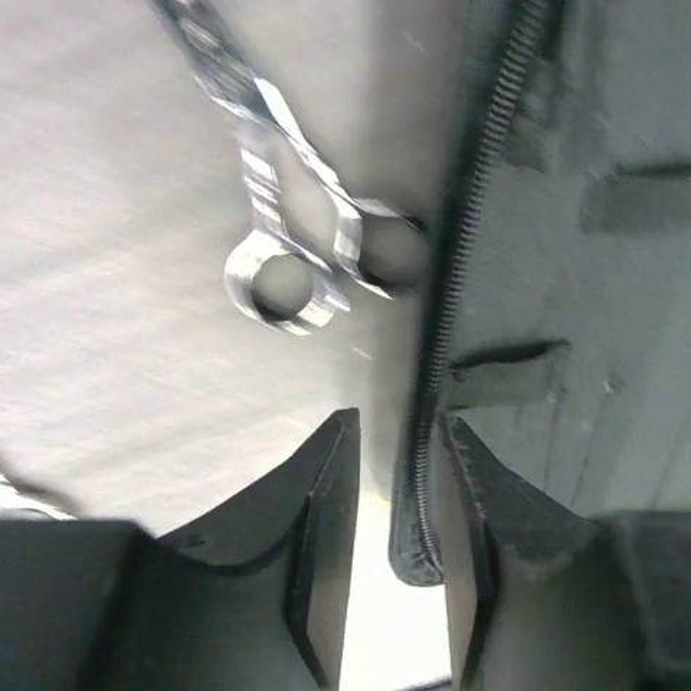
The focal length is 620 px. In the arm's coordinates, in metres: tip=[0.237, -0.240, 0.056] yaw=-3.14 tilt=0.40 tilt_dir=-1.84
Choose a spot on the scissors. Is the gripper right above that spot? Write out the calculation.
Scissors: at (233, 85)
Going straight down, the gripper lands at: (378, 341)
Offset right in the picture ≈ -0.033 m
Offset up in the picture ≈ 0.072 m
Picture right, in the arm's axes = (cos(yaw), sin(yaw)) = (cos(-3.14), sin(-3.14)) = (-1.000, -0.002)
Picture up, in the arm's axes = (-sin(yaw), cos(yaw)) = (0.002, -1.000)
Move = offset right × picture right + offset up × picture up = -0.033 × (-1.000, -0.002) + 0.072 × (0.002, -1.000) = (0.033, -0.072) m
New position = tip + move = (0.237, -0.240) + (0.033, -0.072) = (0.270, -0.312) m
Length of the move = √(0.033² + (-0.072)²) = 0.079 m
Lined up (within 0.02 m)? 0.079 ≥ 0.02, so no
